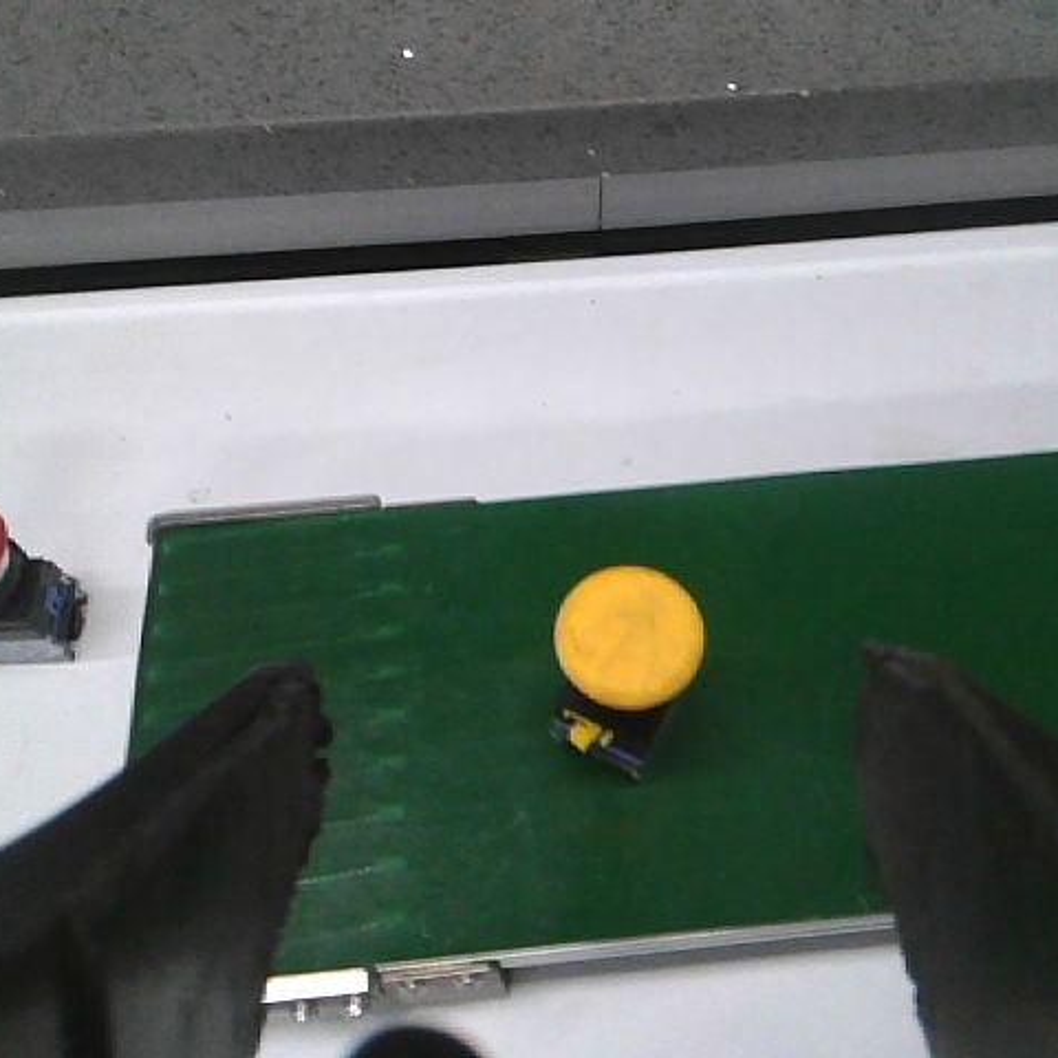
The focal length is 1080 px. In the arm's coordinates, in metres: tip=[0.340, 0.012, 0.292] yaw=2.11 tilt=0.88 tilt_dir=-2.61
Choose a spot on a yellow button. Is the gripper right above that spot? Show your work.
Yellow button: pixel (631, 638)
Going straight down, the gripper lands at: (542, 1010)
Offset right in the picture ~ 0.019 m
Offset up in the picture ~ 0.081 m
Picture right, in the arm's axes = (cos(yaw), sin(yaw)) = (cos(2.11), sin(2.11)) = (-0.513, 0.858)
Picture up, in the arm's axes = (-sin(yaw), cos(yaw)) = (-0.858, -0.513)
Move = offset right * picture right + offset up * picture up = 0.019 * (-0.513, 0.858) + 0.081 * (-0.858, -0.513) = (-0.079, -0.025) m
New position = tip + move = (0.340, 0.012) + (-0.079, -0.025) = (0.261, -0.013) m
Distance to move = sqrt((-0.079)**2 + (-0.025)**2) = 0.083 m
Lined up (within 0.02 m)? 0.083 >= 0.02, so no
